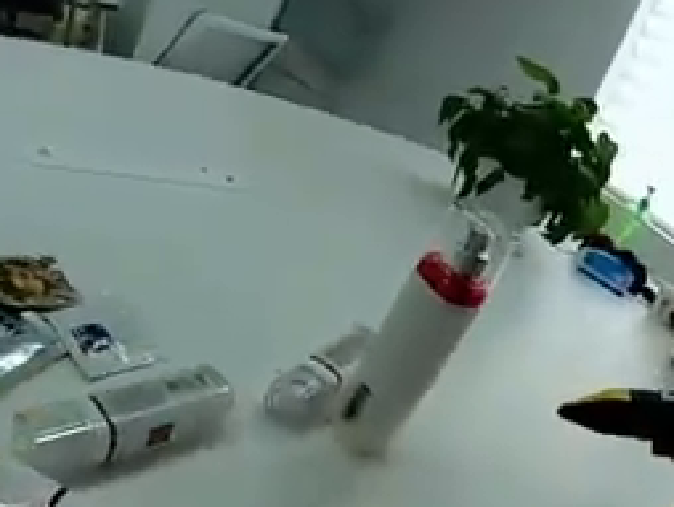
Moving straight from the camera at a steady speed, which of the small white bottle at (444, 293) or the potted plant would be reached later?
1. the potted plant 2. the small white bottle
1
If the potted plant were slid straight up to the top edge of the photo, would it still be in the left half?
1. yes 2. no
2
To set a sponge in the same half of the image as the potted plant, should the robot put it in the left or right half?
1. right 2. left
1
